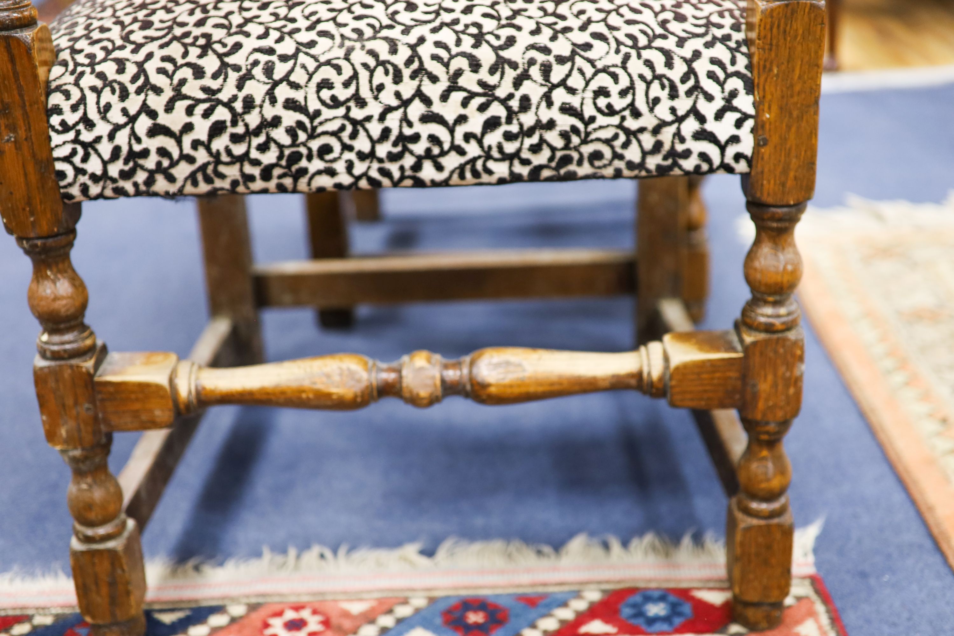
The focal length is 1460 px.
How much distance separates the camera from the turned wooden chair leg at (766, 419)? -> Approximately 39.5 inches
